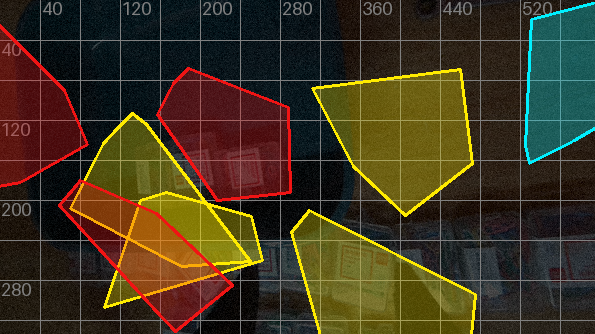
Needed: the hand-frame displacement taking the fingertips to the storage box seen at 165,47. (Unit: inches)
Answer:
8 inches left, 1 inch up, 10 inches forward.
